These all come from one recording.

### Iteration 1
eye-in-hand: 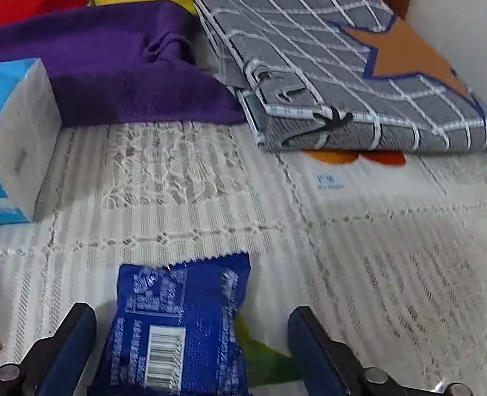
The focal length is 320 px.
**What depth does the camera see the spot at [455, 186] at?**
Estimated at 19.8 centimetres.

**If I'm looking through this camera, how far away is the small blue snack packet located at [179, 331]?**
I'd say 9.5 centimetres.


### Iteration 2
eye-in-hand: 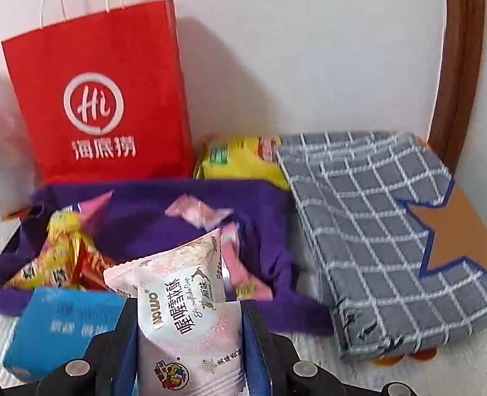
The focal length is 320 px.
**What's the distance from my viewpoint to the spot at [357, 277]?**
Approximately 27.8 centimetres.

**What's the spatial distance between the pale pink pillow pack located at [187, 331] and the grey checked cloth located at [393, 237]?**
About 32.0 centimetres, straight-line.

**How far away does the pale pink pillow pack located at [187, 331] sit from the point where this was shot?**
Around 9.6 centimetres.


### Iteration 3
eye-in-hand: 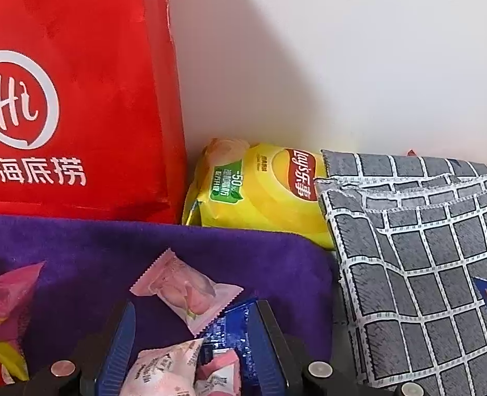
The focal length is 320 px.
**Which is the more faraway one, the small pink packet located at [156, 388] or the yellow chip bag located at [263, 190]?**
It would be the yellow chip bag.

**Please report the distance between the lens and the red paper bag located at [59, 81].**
Depth: 16.8 centimetres.

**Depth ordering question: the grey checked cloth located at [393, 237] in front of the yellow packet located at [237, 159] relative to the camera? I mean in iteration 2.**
yes

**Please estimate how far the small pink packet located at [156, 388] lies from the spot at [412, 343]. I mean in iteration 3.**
~17.3 centimetres

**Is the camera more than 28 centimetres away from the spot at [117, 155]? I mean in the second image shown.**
yes

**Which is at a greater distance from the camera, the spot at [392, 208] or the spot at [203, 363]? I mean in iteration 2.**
It would be the spot at [392, 208].

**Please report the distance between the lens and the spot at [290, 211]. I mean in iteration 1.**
The spot at [290, 211] sits about 15.8 centimetres away.

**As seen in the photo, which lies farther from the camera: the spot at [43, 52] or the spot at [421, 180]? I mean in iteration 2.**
I think the spot at [421, 180].

